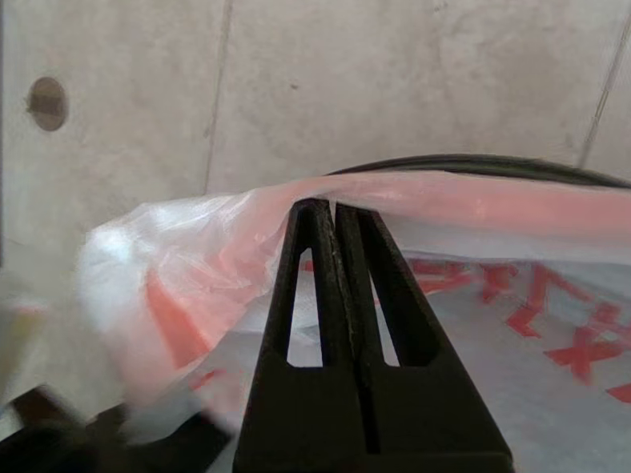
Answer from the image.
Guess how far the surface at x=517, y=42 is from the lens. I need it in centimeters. 35.8 centimeters
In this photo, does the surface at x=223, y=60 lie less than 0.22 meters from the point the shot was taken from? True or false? false
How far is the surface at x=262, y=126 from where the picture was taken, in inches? 17.9 inches
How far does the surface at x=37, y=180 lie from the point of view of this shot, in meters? 0.593 meters
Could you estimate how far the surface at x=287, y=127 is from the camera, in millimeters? 445 millimeters
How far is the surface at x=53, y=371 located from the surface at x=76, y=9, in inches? 17.7 inches
